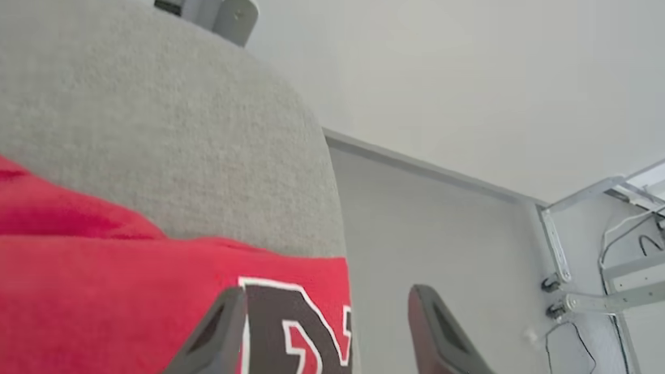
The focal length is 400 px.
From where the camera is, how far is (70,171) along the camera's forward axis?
21.8 cm

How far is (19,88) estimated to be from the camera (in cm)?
22.7

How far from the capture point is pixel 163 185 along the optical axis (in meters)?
0.238

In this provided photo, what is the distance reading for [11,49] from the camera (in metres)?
0.235

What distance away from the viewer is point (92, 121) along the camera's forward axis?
241 mm
